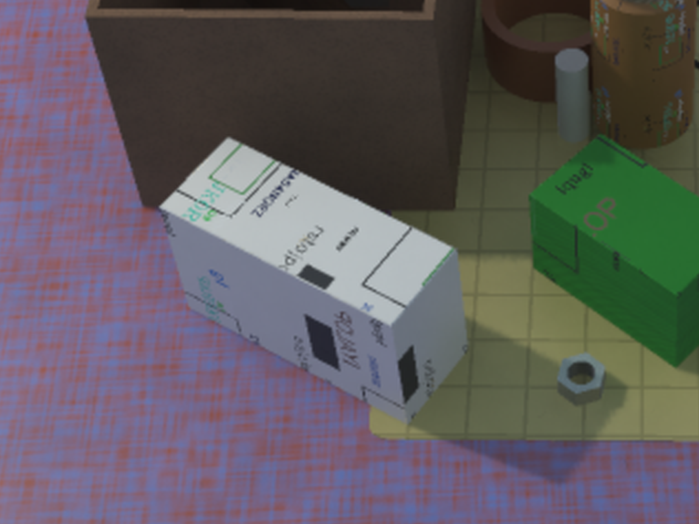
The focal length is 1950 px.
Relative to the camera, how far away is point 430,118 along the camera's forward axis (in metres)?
1.16

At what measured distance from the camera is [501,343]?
116.2 cm

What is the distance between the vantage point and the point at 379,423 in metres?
1.14

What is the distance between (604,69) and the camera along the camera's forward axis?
3.929 ft

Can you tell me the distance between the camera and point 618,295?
3.713 feet

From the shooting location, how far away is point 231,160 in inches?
45.11

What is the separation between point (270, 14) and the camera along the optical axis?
43.85 inches

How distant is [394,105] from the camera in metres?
1.16
